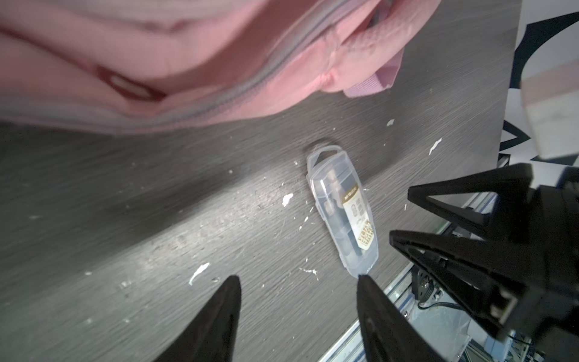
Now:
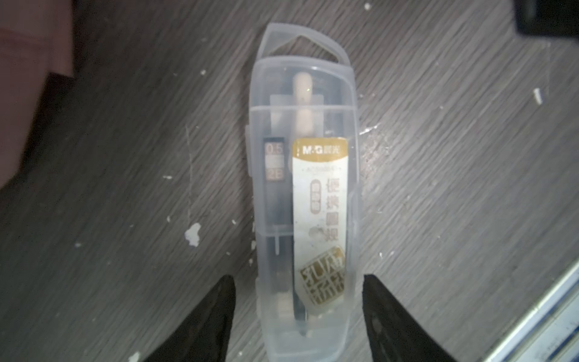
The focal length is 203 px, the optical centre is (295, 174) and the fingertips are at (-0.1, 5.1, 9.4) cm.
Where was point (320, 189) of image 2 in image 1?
[355, 206]
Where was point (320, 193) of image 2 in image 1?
[355, 208]
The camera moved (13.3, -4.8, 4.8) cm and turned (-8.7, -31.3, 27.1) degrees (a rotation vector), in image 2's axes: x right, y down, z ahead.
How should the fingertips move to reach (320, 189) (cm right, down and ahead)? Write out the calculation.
In image 1: (355, 206)
Lens distortion: small
Without the rotation = (355, 206) rotated by (8.7, 31.3, -27.1) degrees = (518, 104)
Shift in x = 518 − 320 = 198 px
Pixels from centre = 518 − 295 = 223 px
Depth = (focal length × move right − pixels from centre × move ahead) ÷ shift = (203 × 13.3 − 223 × 4.8) ÷ 198 = (2699.9 − 1070.4) ÷ 198 = 1629.5 ÷ 198 = 8.2 cm
Right of the camera = (x − centre x) × depth ÷ focal length = (320 − 295) × 8.2 ÷ 203 = 1.0 cm
Down from the camera = (y − centre y) × depth ÷ focal length = (189 − 174) × 8.2 ÷ 203 = 0.6 cm
Offset = (right, down, depth) − fingertips = (1.0, 0.6, 8.2) − (-0.1, 5.1, 9.4) = (1.1, -4.5, -1.2) cm
If I closed now, would that point be between the fingertips? no
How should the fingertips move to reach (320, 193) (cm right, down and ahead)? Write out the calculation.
In image 1: (355, 208)
Lens distortion: small
Without the rotation = (355, 208) rotated by (8.7, 31.3, -27.1) degrees = (519, 107)
Shift in x = 519 − 320 = 199 px
Pixels from centre = 519 − 295 = 224 px
Depth = (focal length × move right − pixels from centre × move ahead) ÷ shift = (203 × 13.3 − 224 × 4.8) ÷ 199 = (2699.9 − 1075.2) ÷ 199 = 1624.7 ÷ 199 = 8.2 cm
Right of the camera = (x − centre x) × depth ÷ focal length = (320 − 295) × 8.2 ÷ 203 = 1.0 cm
Down from the camera = (y − centre y) × depth ÷ focal length = (193 − 174) × 8.2 ÷ 203 = 0.8 cm
Offset = (right, down, depth) − fingertips = (1.0, 0.8, 8.2) − (-0.1, 5.1, 9.4) = (1.1, -4.3, -1.2) cm
If I closed now, would that point be between the fingertips? no
